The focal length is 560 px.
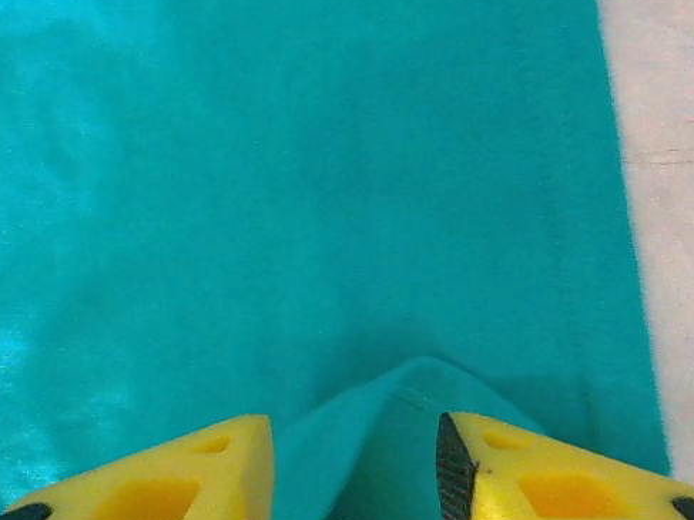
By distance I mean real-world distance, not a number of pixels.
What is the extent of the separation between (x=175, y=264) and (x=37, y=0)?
80 millimetres

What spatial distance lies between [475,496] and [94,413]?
5.29 inches

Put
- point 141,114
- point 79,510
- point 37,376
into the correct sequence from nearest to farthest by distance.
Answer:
1. point 79,510
2. point 141,114
3. point 37,376

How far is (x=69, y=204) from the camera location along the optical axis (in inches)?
6.16

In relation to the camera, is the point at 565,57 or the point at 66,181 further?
the point at 66,181

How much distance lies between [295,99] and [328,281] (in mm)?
46

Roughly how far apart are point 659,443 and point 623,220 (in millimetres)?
55

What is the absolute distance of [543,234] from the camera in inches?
5.13

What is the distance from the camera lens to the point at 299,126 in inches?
5.43

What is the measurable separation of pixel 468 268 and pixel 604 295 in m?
0.032

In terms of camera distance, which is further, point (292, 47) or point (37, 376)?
point (37, 376)

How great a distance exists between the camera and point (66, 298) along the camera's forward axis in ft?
0.533

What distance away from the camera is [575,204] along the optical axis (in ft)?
0.418

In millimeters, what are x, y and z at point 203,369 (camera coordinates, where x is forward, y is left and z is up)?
(157, 40, -30)

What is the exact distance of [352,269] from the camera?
141mm

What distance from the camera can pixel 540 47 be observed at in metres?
0.122

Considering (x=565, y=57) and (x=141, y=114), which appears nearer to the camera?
(x=565, y=57)

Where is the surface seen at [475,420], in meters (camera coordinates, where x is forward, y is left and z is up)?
(0.086, -0.020, -0.024)

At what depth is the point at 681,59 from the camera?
117mm

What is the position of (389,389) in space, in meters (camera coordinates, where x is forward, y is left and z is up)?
(0.143, -0.011, -0.033)

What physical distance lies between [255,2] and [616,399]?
0.130m

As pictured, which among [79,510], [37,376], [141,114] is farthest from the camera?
[37,376]

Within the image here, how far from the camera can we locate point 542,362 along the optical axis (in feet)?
0.448
